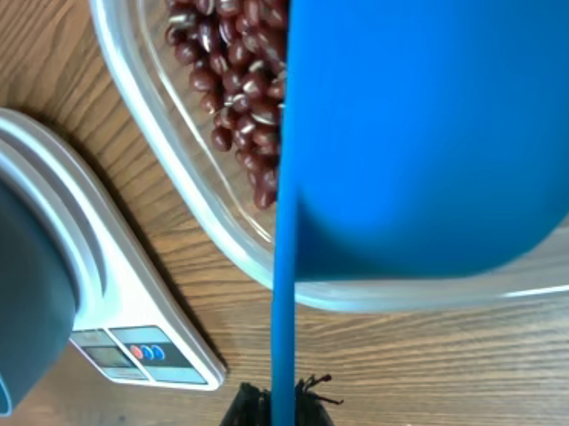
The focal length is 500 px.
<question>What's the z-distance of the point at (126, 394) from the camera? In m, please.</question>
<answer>~0.451 m</answer>
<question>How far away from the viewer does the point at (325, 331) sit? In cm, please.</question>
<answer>~25.4 cm</answer>
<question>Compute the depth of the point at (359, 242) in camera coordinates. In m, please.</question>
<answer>~0.082 m</answer>
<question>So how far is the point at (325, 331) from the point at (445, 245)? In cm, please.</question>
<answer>~17.8 cm</answer>
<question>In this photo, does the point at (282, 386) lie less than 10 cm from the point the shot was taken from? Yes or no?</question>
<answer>yes</answer>
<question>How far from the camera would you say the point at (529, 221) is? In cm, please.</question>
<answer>~8.5 cm</answer>
